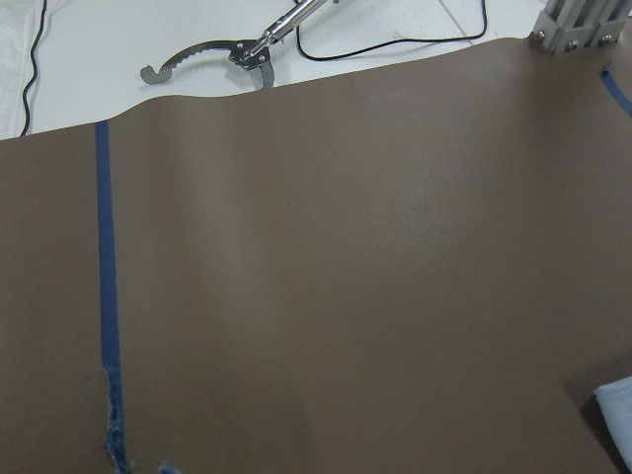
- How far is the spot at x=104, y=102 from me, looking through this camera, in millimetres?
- ~518 mm
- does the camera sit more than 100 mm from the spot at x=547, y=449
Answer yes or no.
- yes
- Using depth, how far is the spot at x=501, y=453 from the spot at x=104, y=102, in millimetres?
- ~512 mm
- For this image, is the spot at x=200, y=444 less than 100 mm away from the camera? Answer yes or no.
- no
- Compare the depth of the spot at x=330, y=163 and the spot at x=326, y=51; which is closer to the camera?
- the spot at x=330, y=163
